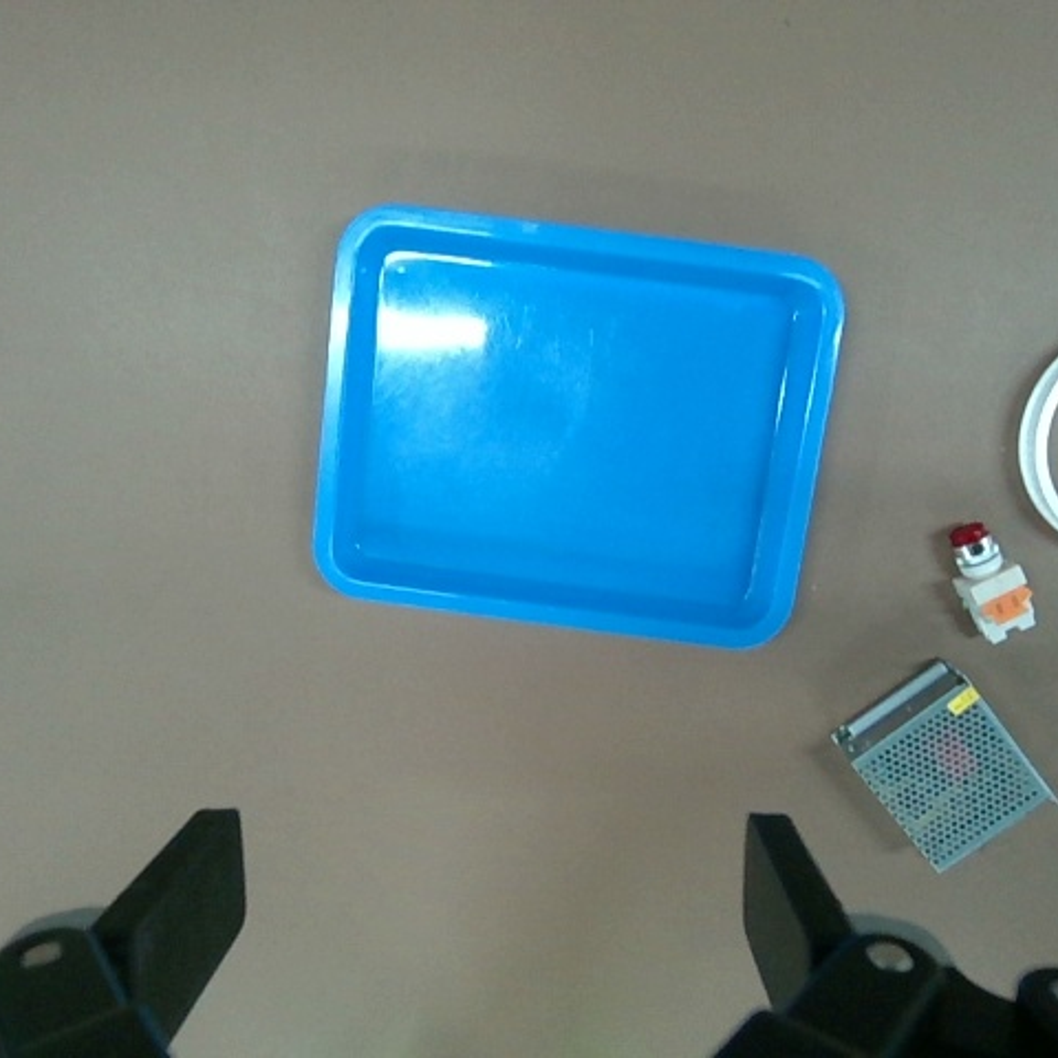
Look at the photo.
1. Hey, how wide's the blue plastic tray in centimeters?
33.2cm or so.
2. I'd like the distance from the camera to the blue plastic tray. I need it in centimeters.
Around 59.7cm.
